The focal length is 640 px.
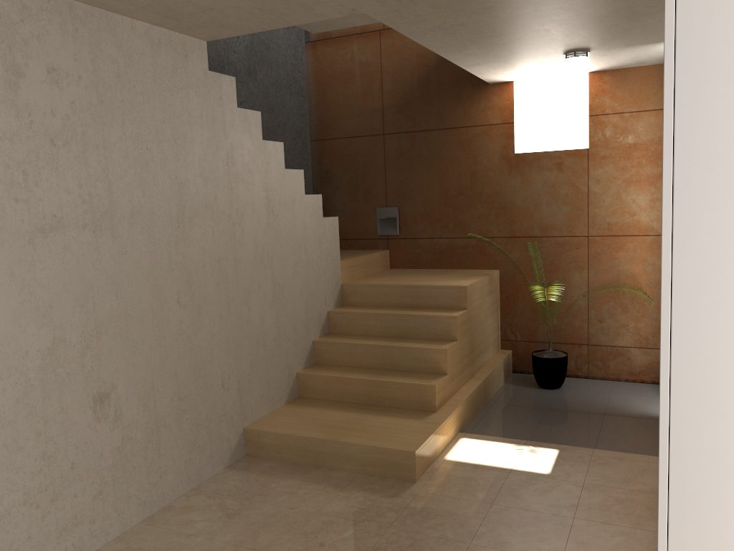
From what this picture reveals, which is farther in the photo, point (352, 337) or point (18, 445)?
point (352, 337)

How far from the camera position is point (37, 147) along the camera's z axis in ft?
8.74

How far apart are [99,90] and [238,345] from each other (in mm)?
1679

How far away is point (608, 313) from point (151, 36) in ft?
13.2

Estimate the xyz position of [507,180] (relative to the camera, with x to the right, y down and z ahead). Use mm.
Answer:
(1213, -818, 5476)

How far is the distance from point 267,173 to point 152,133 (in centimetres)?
103

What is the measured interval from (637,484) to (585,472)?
28cm

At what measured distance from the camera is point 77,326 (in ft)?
9.36

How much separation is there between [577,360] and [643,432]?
1.28m

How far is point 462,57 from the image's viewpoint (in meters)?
4.35

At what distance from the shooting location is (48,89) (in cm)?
271

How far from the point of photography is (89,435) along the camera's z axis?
2.92 meters

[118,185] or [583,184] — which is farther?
[583,184]

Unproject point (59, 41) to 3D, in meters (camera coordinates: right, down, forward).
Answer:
(-1.33, -1.01, 2.75)

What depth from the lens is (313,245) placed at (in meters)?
4.75

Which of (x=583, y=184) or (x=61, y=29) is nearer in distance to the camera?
(x=61, y=29)

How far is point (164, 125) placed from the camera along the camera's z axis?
333 centimetres

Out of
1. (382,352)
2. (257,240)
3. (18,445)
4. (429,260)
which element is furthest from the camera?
(429,260)

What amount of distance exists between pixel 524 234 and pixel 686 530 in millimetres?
4186

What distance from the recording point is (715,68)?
1.30m

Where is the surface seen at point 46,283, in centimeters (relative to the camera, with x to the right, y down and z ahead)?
(-137, 4, 271)

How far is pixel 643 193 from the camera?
504cm

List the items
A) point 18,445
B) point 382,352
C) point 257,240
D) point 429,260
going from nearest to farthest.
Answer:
point 18,445 < point 257,240 < point 382,352 < point 429,260
